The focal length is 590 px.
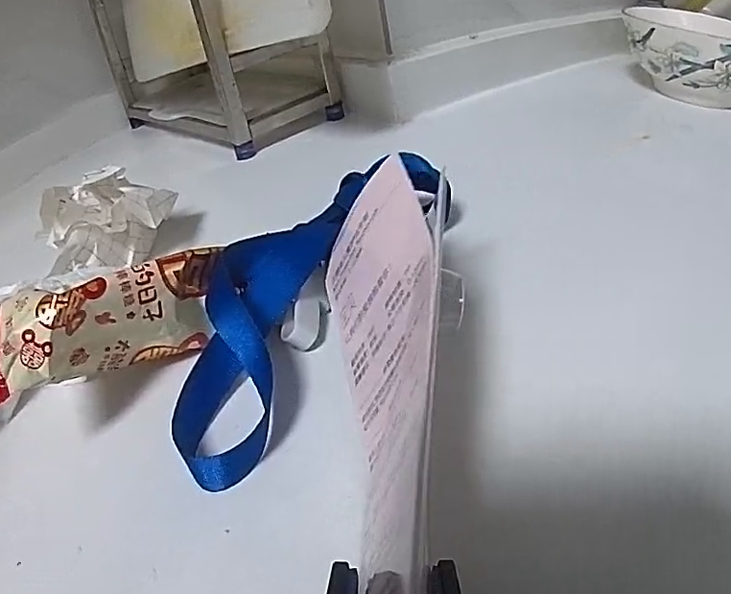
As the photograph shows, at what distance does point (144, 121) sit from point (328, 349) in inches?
15.71

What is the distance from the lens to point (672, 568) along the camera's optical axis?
0.377ft

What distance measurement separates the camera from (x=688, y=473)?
0.14 m

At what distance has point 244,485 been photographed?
6.18 inches

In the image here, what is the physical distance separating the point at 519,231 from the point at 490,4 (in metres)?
0.24

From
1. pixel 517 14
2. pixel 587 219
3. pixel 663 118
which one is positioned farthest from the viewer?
pixel 517 14

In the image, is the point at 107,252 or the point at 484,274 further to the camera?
the point at 107,252

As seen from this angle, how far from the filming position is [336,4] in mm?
353

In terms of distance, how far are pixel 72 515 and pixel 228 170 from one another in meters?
0.24

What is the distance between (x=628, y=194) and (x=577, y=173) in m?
0.03

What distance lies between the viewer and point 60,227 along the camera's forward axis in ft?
0.82

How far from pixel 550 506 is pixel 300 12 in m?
0.25

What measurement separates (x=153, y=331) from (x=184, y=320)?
0.01 metres

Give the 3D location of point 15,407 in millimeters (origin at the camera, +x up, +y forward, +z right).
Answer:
(-36, 208, -143)

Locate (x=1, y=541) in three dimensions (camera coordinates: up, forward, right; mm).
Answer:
(-71, 153, -120)

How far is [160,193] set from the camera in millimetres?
269

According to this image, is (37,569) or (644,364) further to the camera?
(644,364)

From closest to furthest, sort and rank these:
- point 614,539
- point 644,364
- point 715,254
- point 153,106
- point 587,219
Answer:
point 614,539 < point 644,364 < point 715,254 < point 587,219 < point 153,106

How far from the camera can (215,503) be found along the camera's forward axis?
153 mm

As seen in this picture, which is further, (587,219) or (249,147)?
(249,147)

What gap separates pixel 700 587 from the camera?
109mm

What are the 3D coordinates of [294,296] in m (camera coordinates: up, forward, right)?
(0.001, 0.197, -0.023)

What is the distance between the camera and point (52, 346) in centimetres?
15.8
